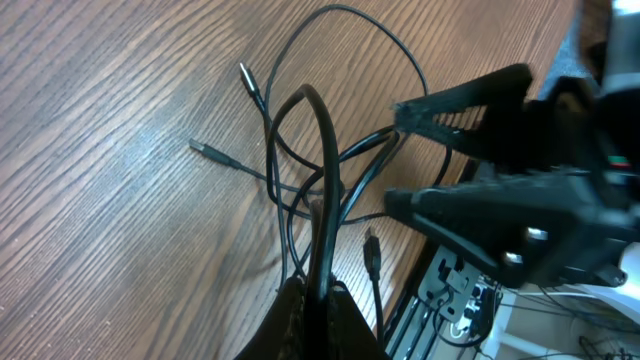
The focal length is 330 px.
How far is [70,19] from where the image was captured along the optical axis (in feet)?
0.882

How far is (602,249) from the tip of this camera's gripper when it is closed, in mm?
127

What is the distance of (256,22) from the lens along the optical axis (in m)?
0.331

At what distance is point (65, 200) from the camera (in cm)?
25.7

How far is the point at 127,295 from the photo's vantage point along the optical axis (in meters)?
0.268

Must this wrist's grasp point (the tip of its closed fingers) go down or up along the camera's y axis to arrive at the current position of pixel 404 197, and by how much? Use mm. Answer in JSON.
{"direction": "up", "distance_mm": 25}

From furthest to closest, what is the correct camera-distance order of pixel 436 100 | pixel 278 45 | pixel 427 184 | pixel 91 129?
pixel 427 184 > pixel 278 45 > pixel 91 129 > pixel 436 100

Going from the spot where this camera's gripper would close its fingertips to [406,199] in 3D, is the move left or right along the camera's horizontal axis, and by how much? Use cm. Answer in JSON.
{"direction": "right", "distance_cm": 4.2}

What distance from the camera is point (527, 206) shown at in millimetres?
133

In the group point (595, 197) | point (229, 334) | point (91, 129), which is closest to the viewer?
point (595, 197)

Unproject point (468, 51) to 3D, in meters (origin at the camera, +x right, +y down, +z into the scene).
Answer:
(0.203, -0.178, 0.445)

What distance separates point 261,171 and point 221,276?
10.5cm

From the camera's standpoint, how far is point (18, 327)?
0.788 ft

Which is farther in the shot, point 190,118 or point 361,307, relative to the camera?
point 361,307

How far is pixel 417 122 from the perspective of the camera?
211 mm

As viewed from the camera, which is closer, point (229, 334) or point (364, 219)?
point (229, 334)

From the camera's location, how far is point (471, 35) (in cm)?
45.0

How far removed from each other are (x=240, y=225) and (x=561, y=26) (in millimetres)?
606

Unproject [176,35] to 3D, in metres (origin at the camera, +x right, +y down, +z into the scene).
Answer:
(-0.135, -0.135, 0.300)

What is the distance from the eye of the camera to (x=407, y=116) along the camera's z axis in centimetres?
20.9

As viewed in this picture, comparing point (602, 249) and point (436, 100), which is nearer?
point (602, 249)

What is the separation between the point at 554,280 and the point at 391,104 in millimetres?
274

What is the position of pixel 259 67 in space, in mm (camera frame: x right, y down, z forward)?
(-62, -114, 328)

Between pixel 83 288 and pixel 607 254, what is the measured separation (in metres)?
0.339

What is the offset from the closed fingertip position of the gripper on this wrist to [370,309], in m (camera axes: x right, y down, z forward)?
(0.055, 0.107, 0.258)

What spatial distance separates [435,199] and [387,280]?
0.784 feet

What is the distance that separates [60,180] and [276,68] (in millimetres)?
214
